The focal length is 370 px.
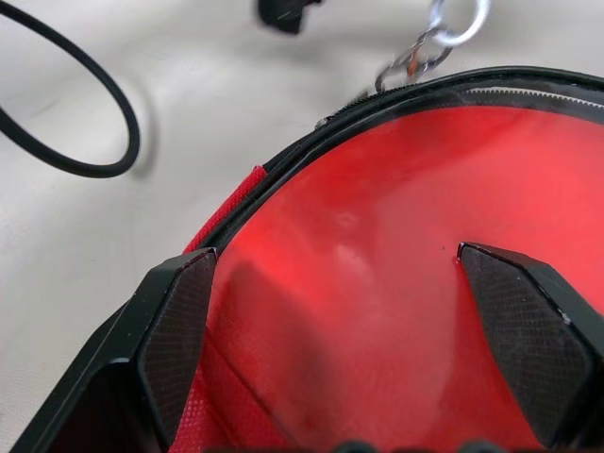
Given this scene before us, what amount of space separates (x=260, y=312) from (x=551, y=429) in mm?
67

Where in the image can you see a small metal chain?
[443, 33]

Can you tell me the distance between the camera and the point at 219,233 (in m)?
0.114

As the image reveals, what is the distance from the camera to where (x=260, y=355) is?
0.096m

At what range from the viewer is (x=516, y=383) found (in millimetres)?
77

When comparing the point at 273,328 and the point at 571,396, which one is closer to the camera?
the point at 571,396

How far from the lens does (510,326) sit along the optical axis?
0.079m

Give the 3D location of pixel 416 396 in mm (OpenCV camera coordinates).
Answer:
(29, 42, 91)

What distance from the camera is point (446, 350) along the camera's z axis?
0.096 m

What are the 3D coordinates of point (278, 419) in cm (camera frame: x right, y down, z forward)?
(-0.4, 4.6, 8.8)

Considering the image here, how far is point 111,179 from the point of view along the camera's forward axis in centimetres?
17.3

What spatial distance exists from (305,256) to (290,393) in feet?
0.123

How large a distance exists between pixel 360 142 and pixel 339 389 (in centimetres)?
7.8

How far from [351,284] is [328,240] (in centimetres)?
1.5

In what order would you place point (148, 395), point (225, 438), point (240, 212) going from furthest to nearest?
point (240, 212), point (225, 438), point (148, 395)

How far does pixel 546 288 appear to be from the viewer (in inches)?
2.77

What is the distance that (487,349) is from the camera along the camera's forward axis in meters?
0.094
